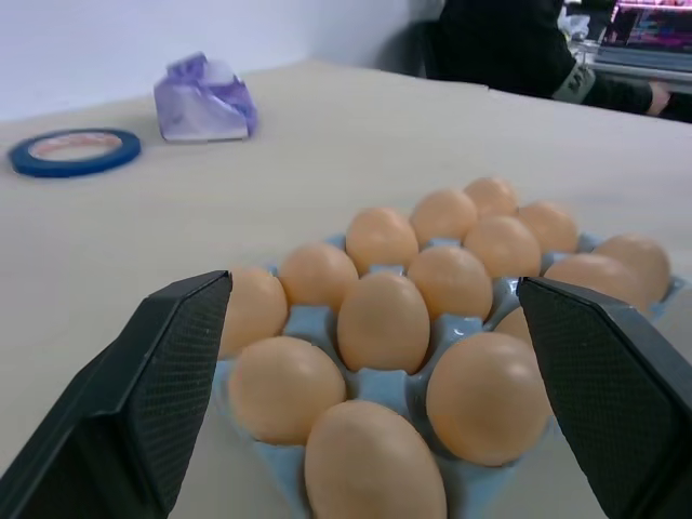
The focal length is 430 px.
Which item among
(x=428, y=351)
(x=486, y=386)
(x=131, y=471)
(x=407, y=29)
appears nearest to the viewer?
(x=131, y=471)

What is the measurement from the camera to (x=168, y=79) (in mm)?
400

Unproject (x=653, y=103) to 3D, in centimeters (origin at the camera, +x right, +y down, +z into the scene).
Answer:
(71.9, -36.8, 96.7)

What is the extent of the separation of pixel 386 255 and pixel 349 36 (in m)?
0.830

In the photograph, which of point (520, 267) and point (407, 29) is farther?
point (407, 29)

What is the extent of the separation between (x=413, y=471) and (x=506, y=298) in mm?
98

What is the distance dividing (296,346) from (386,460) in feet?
0.171

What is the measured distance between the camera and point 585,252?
22.9 centimetres

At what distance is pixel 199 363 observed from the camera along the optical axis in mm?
82

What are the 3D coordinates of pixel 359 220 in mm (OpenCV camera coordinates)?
(8, -21, 215)

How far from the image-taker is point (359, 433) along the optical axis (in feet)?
0.379

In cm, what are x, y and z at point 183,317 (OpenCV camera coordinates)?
(-2.9, 1.0, 7.5)

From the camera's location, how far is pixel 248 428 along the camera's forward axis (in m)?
0.137

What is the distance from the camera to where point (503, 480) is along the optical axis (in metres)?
0.124

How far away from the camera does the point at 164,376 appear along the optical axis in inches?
2.62

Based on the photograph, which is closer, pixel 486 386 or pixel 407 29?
pixel 486 386

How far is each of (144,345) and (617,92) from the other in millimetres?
1155

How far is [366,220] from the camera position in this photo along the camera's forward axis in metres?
0.211

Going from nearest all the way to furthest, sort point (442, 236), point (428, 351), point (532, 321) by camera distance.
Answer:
point (532, 321)
point (428, 351)
point (442, 236)

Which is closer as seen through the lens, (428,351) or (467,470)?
(467,470)

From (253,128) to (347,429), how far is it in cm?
41.4

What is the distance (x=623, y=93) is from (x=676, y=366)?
1127mm

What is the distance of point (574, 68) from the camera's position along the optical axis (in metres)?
0.916
